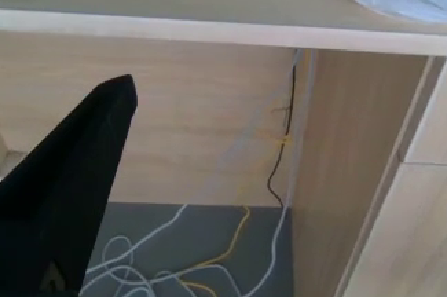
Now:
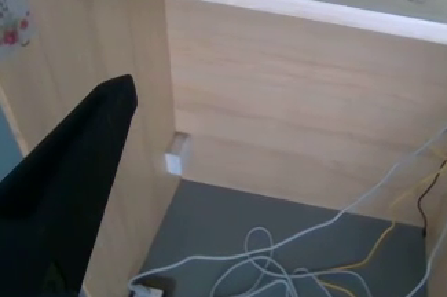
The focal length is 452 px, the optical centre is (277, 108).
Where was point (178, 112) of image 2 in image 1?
[2, 130]
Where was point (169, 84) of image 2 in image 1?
out of view
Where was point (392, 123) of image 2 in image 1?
[222, 111]
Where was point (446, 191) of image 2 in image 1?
[294, 172]
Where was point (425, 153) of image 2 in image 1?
[264, 136]
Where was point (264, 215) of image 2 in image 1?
[124, 221]
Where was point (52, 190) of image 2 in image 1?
on the gripper
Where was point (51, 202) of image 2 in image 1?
on the gripper
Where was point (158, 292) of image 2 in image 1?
out of view
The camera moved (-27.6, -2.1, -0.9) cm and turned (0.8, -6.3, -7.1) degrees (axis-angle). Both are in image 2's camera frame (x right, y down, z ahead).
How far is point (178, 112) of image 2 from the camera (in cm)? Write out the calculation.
Match in image 1: (2, 130)
Lens distortion: small
Without the rotation = (2, 130) rotated by (-0.8, 6.3, 7.1) degrees = (65, 106)
Disparity in x = 65 - 178 = -113 px
Pixels from centre = 65 - 277 = -212 px
Depth = (focal length * move right - pixels from centre * move ahead) / disparity = (452 * (-27.6) - (-212) * (-0.9)) / (-113) = (-12475.2 - 190.8) / (-113) = -12666 / (-113) = 112.1 cm
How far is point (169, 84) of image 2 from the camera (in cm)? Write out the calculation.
Match in image 1: out of view, so can't triangulate
Depth ~ 103.6 cm
